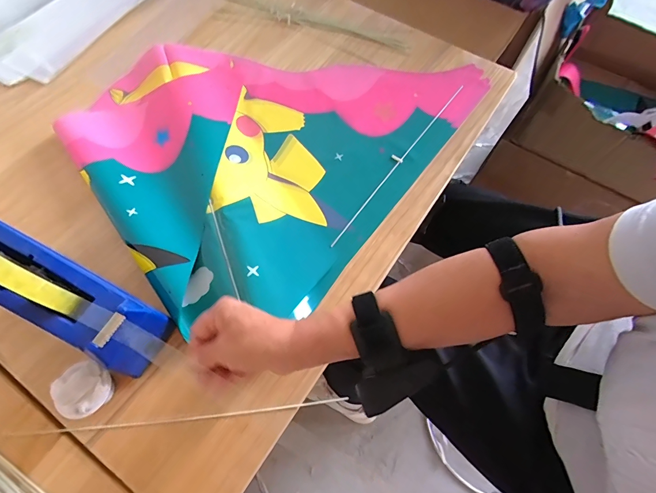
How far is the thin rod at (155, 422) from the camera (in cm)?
38.2
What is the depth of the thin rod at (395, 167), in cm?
53.1
